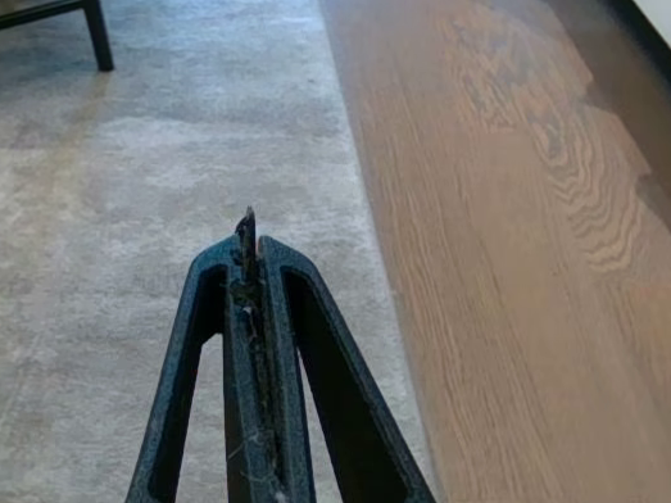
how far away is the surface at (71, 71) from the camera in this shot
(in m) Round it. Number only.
1.4

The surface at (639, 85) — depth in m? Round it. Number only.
1.5

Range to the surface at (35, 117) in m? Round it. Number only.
1.3

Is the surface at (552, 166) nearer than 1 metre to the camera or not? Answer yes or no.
No.

